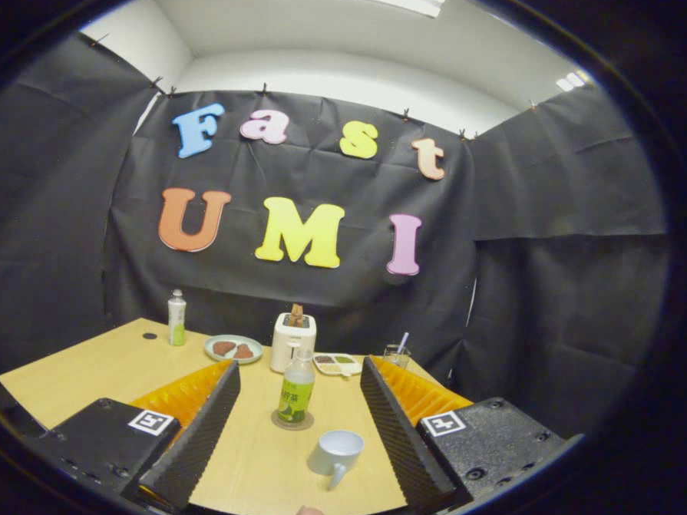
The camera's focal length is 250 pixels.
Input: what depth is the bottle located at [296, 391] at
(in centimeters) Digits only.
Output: 39.0
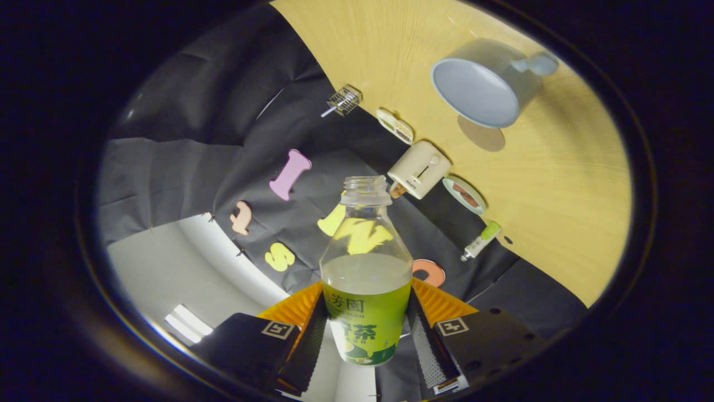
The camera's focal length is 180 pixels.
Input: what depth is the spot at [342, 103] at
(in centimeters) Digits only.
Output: 48.4
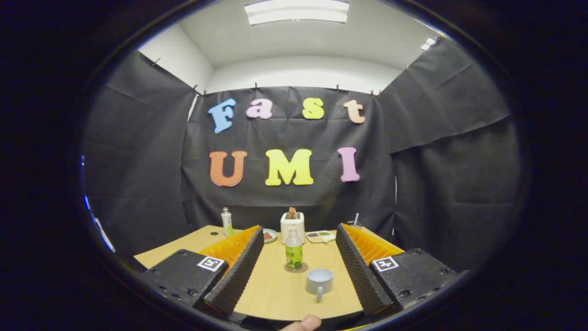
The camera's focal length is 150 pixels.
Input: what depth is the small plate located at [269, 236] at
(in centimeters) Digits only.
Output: 77.0
